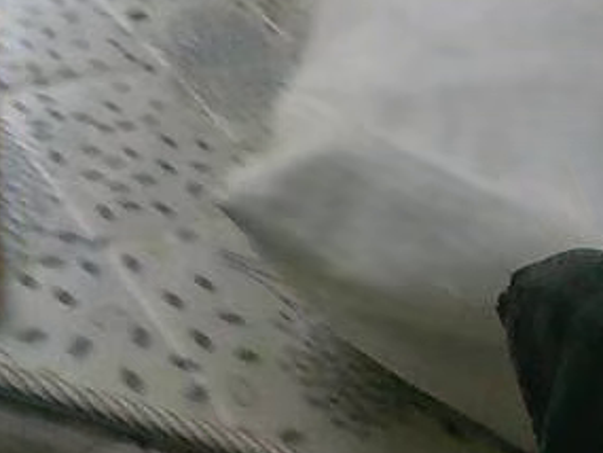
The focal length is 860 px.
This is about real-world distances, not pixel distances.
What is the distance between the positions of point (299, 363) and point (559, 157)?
4.60 inches

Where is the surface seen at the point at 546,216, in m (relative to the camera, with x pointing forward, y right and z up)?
(0.237, 0.063, 0.002)

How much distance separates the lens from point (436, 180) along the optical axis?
0.236 meters

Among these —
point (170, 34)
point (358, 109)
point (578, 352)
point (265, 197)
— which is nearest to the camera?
point (578, 352)

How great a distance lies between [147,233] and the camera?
0.335m

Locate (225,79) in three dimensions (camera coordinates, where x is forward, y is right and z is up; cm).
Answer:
(44.0, -3.9, 7.5)

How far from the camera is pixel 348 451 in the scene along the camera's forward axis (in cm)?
28.8

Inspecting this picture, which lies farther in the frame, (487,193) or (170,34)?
(170,34)

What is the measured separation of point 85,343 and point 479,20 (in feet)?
0.539

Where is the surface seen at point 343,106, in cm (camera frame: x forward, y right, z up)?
(25.8, 1.2, 3.5)

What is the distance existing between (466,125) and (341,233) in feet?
0.181

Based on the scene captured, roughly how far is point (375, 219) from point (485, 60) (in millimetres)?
74

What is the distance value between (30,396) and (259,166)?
0.109 metres

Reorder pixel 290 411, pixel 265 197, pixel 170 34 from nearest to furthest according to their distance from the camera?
1. pixel 265 197
2. pixel 290 411
3. pixel 170 34

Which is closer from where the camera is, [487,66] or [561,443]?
[561,443]

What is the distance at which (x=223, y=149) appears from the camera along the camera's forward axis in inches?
15.54

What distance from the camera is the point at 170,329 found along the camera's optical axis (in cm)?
30.2

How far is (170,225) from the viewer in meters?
0.343

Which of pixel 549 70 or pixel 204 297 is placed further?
pixel 204 297

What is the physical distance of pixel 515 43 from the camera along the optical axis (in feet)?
0.897

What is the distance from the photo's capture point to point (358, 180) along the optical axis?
22.8 centimetres

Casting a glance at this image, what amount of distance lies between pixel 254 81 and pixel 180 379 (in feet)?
0.677

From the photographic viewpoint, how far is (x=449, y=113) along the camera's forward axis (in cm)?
25.6
